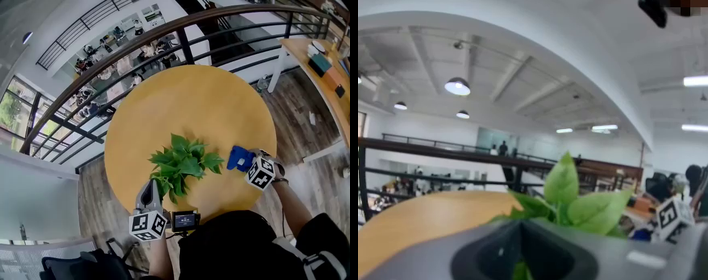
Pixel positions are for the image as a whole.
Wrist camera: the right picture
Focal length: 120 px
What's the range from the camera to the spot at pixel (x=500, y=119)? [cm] ~665.5cm
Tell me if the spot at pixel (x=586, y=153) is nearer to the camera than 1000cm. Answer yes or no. yes
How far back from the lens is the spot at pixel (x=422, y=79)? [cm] ~352.3cm
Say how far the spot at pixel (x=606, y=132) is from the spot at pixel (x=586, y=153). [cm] ~177.6cm
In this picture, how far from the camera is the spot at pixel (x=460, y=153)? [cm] ~78.9cm
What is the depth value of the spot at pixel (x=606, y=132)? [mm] ~5496mm
